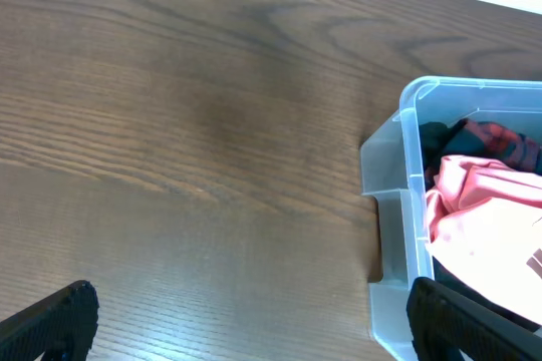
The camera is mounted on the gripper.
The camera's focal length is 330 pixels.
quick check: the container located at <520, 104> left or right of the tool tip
right
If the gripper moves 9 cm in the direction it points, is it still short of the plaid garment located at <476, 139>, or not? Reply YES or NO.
YES.
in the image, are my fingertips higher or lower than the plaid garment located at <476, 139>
Lower.
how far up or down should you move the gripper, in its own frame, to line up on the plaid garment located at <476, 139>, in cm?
3.1 down
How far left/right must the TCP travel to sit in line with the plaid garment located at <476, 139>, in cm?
22.8 to the right
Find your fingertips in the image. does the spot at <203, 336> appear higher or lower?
Lower.
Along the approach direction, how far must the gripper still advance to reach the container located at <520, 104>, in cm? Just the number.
23.6
